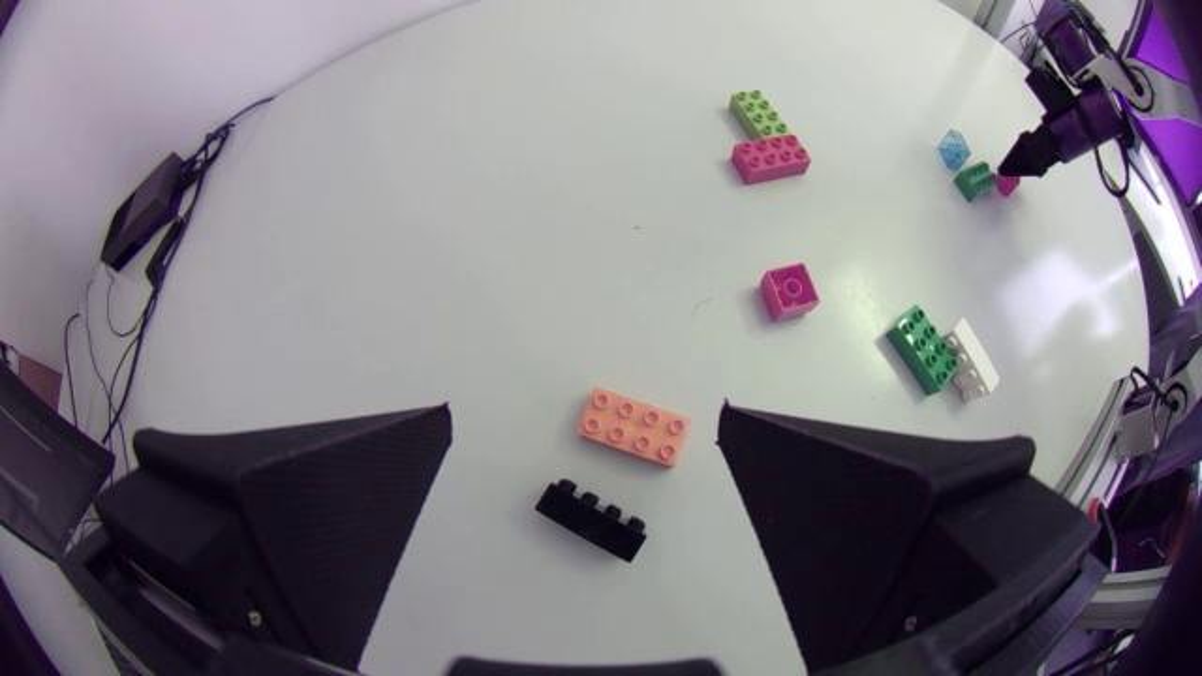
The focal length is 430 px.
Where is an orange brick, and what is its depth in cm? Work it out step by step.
Location: (624, 423)
Endpoints: (585, 410), (682, 443)
Span in pixels = sqrt((682 - 585)^2 + (443 - 410)^2) = 102 px
Real span: about 6.2 cm
Distance from the camera = focal length * real span / span in pixels = 430 * 6.2 / 102 = 26.1 cm
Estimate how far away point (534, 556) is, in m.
0.24
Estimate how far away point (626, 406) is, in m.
0.25
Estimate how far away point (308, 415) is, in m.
0.29
